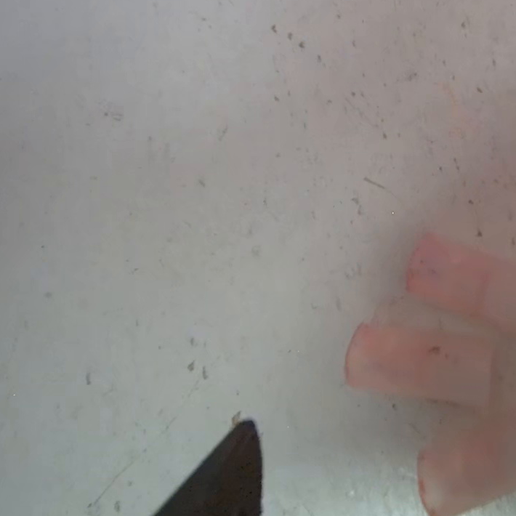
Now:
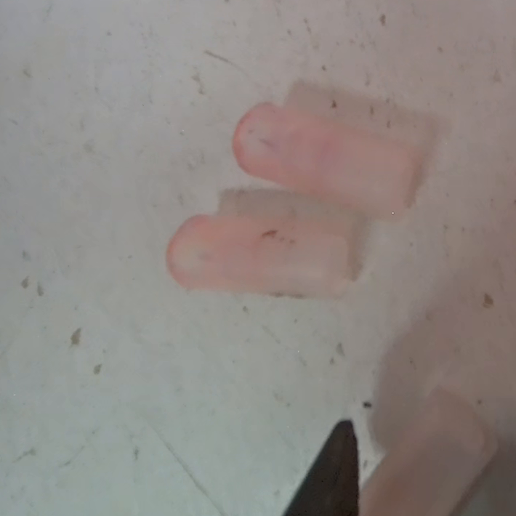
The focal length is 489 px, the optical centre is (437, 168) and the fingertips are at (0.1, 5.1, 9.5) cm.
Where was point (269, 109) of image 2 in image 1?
[433, 242]
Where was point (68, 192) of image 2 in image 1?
[235, 289]
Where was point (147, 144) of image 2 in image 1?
[310, 254]
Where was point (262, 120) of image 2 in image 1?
[430, 252]
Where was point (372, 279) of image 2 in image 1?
[512, 390]
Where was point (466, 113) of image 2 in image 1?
out of view
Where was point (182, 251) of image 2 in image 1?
[355, 357]
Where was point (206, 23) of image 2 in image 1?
[366, 154]
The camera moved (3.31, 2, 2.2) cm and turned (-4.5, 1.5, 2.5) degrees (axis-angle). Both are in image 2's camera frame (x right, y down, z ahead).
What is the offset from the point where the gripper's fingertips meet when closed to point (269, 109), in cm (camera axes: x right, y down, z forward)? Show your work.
Same point in image 1: (433, 242)
Lens distortion: small
Corrected for the turn = (433, 242) rotated by (4.5, -1.5, -2.5) degrees = (423, 204)
Parallax in x = 423 - 269 = 154 px
Pixels from centre = 423 - 437 = -14 px
Depth = (focal length * move right - pixels from centre * move ahead) / parallax = (489 * 3.31 - (-14) * 2.2) / 154 = (1618.59 - (-30.8)) / 154 = 1649.39 / 154 = 10.7 cm
Right of the camera = (x - centre x) * depth / focal length = (269 - 437) * 10.7 / 489 = -3.7 cm
Down from the camera = (y - centre y) * depth / focal length = (109 - 168) * 10.7 / 489 = -1.3 cm
From the fingertips = (right, down, depth) - fingertips = (-3.7, -1.3, 10.7) - (0.1, 5.1, 9.5) = (-3.8, -6.4, 1.2) cm
Would the fingertips close on that exact spot? no
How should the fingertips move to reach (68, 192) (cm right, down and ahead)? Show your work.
Same point in image 1: (235, 289)
Lens distortion: small
Corrected for the turn = (235, 289) rotated by (4.5, -1.5, -2.5) degrees = (228, 259)
Parallax in x = 228 - 68 = 160 px
Pixels from centre = 228 - 437 = -209 px
Depth = (focal length * move right - pixels from centre * move ahead) / parallax = (489 * 3.31 - (-209) * 2.2) / 160 = (1618.59 - (-459.8)) / 160 = 2078.39 / 160 = 13.0 cm
Right of the camera = (x - centre x) * depth / focal length = (68 - 437) * 13.0 / 489 = -9.8 cm
Down from the camera = (y - centre y) * depth / focal length = (192 - 168) * 13.0 / 489 = 0.6 cm
From the fingertips = (right, down, depth) - fingertips = (-9.8, 0.6, 13.0) - (0.1, 5.1, 9.5) = (-9.9, -4.5, 3.5) cm
Would the fingertips close on that exact spot? no
